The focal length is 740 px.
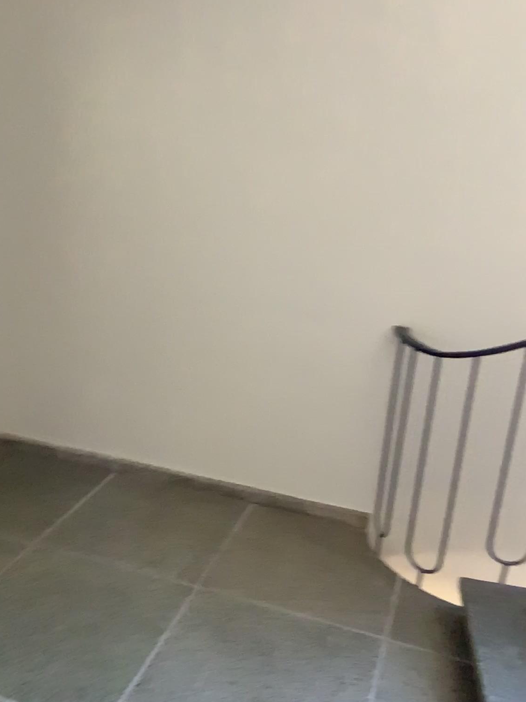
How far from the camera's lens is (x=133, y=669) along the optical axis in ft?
7.31

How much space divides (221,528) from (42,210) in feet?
5.19

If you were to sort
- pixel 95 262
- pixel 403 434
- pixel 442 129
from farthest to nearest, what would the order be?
pixel 95 262 → pixel 403 434 → pixel 442 129

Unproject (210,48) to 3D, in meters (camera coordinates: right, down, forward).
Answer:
(-0.20, -1.15, 2.86)

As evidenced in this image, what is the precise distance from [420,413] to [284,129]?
123cm

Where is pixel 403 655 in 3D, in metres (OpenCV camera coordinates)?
(0.46, 0.99, 2.41)

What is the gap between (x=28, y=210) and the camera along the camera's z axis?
10.7 feet

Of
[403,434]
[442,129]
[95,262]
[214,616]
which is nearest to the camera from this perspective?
[214,616]

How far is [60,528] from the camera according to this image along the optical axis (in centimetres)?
293

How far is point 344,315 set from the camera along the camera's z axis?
9.82 ft

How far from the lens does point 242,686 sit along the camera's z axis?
2.20 metres

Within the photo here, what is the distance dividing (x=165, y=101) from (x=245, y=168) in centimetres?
42

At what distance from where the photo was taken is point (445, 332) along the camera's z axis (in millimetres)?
2896

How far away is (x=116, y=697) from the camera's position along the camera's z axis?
2111mm

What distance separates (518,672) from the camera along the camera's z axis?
218 cm

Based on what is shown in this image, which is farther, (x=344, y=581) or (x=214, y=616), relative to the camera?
(x=344, y=581)

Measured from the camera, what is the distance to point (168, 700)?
212 centimetres

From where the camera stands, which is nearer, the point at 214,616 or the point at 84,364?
the point at 214,616

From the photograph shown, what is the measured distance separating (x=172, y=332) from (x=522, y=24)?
5.76ft

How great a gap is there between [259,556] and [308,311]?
995mm

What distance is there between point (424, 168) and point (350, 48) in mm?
503

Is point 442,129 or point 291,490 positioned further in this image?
point 291,490

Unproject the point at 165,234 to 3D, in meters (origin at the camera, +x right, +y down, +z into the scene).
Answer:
(-0.41, -0.49, 3.11)
